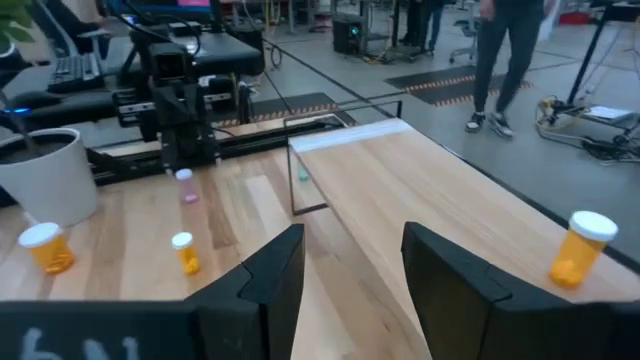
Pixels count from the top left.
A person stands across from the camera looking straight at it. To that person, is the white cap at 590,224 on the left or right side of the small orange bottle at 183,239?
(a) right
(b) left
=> (b) left
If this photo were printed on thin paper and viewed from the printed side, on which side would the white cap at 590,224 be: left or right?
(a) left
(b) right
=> (b) right
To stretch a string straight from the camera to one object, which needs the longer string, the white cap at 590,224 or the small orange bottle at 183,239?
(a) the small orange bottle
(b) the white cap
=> (a) the small orange bottle
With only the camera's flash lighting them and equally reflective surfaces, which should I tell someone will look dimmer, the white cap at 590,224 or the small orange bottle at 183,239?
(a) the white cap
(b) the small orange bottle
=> (b) the small orange bottle
